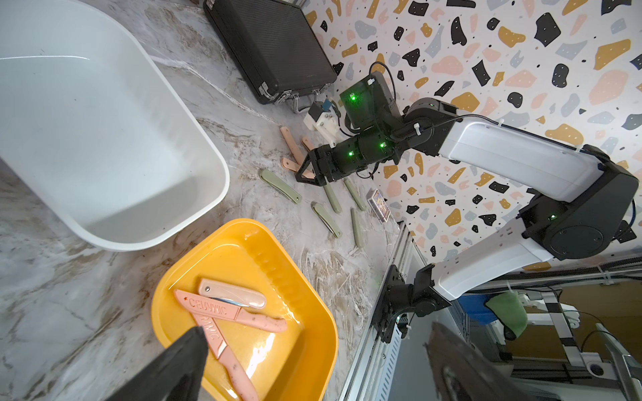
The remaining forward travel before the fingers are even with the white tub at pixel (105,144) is 21 centimetres.
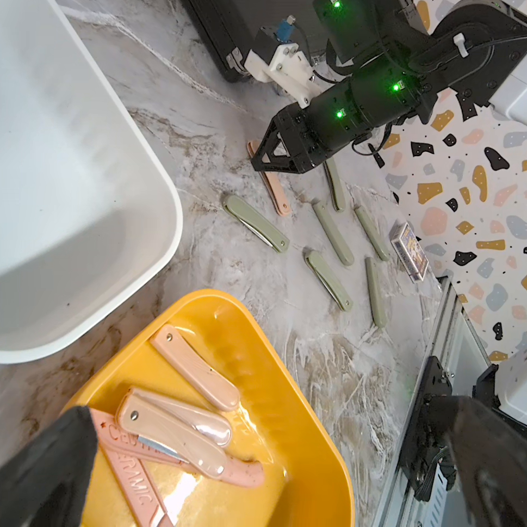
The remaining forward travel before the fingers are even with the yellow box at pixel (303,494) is 13 centimetres.
